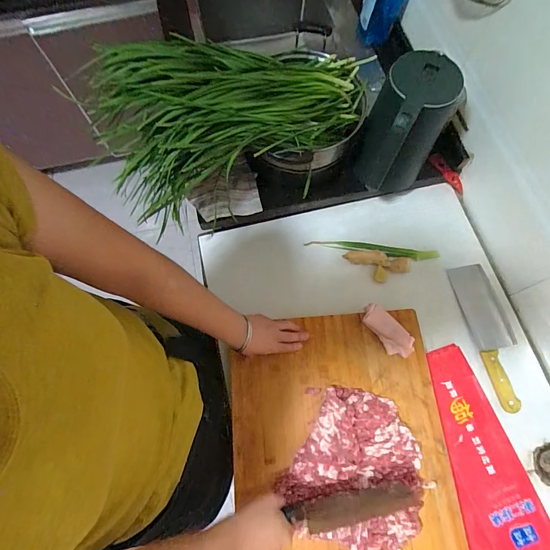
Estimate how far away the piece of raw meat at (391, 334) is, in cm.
65.5
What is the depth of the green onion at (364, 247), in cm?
74.9
